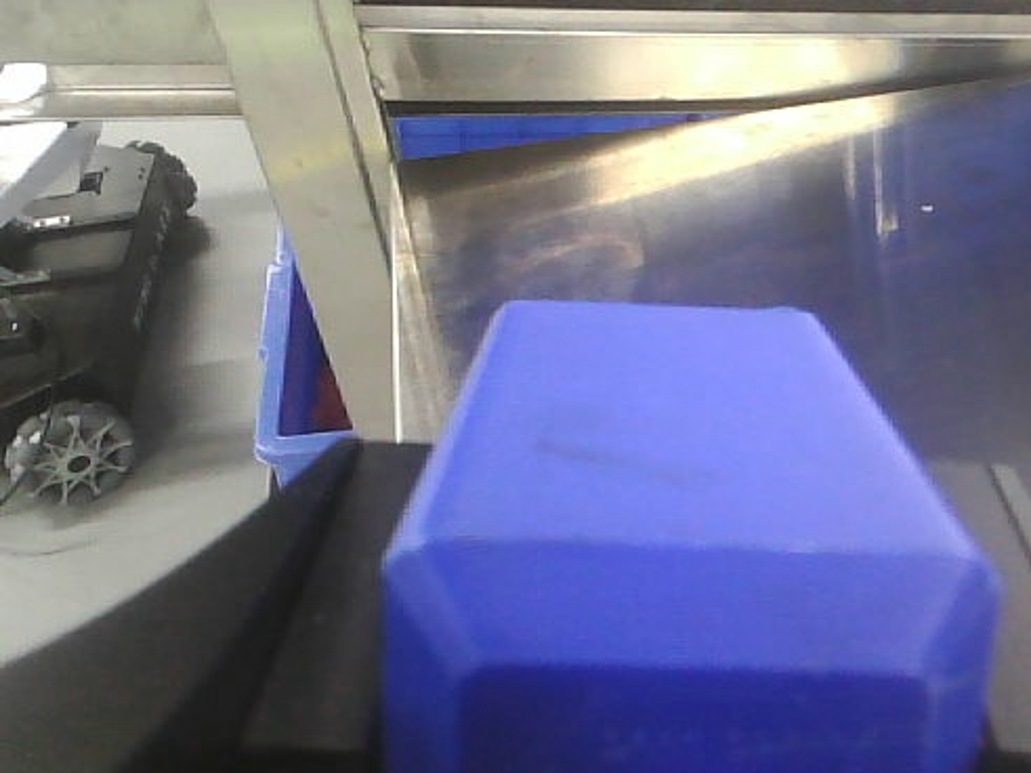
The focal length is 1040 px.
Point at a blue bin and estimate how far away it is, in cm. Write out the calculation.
Position in the image: (683, 582)
Edges: (385, 578), (996, 578)
Apparent span = 996 - 385 = 611 px
True span ≈ 4.1 cm
Distance from the camera = focal length * true span / apparent span = 1040 * 4.1 / 611 = 7.0 cm
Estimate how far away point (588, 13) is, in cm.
54.2
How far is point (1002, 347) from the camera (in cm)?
42.3
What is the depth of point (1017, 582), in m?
0.091
